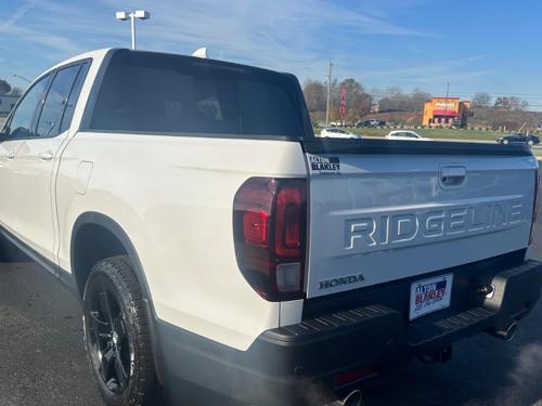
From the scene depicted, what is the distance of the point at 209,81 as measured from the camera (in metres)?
4.07

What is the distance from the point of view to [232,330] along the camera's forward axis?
2.07 meters

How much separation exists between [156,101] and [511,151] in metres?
2.37

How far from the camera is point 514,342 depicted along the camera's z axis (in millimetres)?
3964

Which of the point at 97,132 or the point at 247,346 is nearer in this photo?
the point at 247,346

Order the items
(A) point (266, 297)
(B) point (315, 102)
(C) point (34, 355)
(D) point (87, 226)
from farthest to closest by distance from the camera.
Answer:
(B) point (315, 102) > (C) point (34, 355) > (D) point (87, 226) > (A) point (266, 297)

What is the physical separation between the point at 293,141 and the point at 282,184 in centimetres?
18

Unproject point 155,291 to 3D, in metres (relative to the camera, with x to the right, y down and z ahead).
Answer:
(-0.54, 0.41, 2.40)

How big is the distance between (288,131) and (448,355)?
2.26 metres

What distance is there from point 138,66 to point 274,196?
2.17 m

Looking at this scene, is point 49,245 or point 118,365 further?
point 49,245

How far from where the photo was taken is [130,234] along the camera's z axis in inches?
99.4

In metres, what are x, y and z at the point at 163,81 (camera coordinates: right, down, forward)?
(-0.79, -0.89, 3.80)

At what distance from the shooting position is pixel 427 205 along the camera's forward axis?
247cm

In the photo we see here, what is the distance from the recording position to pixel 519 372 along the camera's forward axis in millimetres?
3467

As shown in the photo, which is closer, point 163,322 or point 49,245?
point 163,322

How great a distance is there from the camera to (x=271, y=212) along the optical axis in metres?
1.95

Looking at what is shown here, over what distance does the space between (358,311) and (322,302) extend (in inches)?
7.9

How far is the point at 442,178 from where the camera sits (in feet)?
8.37

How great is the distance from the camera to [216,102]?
412cm

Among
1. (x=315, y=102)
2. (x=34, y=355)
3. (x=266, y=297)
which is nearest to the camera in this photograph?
(x=266, y=297)

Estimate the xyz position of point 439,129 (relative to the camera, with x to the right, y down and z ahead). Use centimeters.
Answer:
(2549, -1114, 7856)

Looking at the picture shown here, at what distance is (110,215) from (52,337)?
1.66 m
